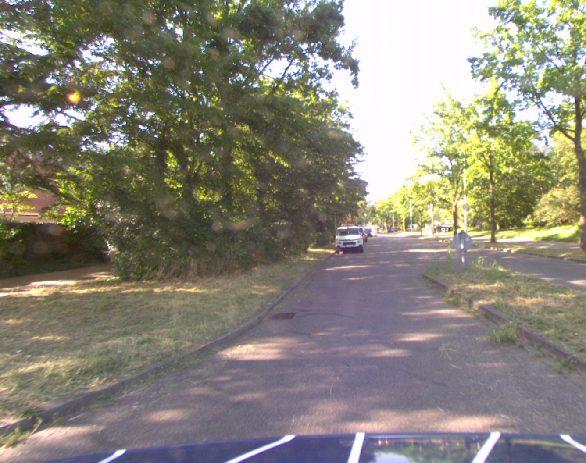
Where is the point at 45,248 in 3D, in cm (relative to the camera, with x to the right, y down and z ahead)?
(-1122, 81, 2099)

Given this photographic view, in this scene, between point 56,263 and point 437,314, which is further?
point 56,263

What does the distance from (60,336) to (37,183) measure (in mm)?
15094

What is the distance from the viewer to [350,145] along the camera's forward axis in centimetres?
2533

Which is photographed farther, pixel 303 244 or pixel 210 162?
pixel 303 244

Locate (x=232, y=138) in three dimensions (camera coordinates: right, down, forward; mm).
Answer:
(-1466, -2427, 10904)

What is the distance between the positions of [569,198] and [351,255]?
20.7m

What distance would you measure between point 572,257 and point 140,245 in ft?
54.8

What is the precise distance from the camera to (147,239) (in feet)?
39.3

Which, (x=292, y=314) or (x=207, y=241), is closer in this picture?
(x=292, y=314)

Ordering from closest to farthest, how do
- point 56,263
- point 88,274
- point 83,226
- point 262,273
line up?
point 262,273
point 88,274
point 56,263
point 83,226

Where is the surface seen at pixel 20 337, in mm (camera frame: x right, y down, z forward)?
(-3991, 1601, 6831)

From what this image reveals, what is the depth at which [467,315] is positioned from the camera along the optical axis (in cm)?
662

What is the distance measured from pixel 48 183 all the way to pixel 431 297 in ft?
56.2

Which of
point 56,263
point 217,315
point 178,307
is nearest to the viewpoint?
point 217,315

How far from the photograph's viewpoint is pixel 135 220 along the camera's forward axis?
11536 millimetres

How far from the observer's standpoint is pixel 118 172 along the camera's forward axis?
30.2 feet

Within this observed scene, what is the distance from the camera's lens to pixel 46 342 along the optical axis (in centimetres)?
648

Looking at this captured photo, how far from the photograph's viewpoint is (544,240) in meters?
28.9

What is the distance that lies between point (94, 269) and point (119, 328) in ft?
46.3

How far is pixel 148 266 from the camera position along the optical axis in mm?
11846

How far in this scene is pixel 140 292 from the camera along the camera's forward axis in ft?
36.6

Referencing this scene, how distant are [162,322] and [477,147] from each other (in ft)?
87.3
